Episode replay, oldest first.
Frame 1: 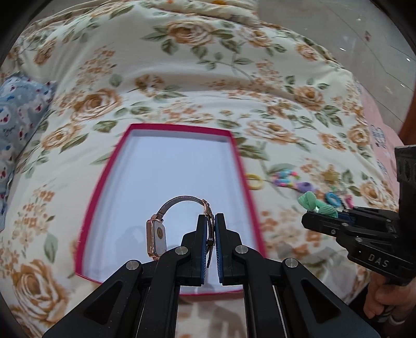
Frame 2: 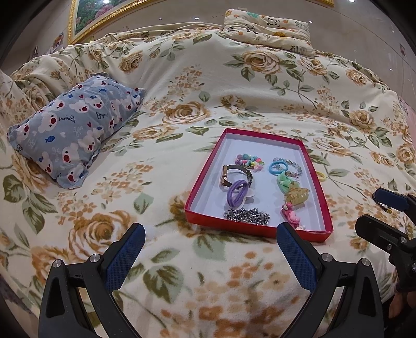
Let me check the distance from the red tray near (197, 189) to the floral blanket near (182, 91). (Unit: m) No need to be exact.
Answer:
About 0.50 m apart.
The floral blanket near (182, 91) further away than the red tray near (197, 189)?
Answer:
Yes.
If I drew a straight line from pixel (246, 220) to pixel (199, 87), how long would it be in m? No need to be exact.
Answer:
I'd say 0.56 m.
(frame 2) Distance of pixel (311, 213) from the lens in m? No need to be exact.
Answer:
0.22 m, roughly.
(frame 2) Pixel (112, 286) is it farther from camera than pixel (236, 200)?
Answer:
No.
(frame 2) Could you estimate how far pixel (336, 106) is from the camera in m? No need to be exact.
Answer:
That's 0.52 m.
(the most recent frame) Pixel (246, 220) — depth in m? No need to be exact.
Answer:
I'd say 0.22 m.
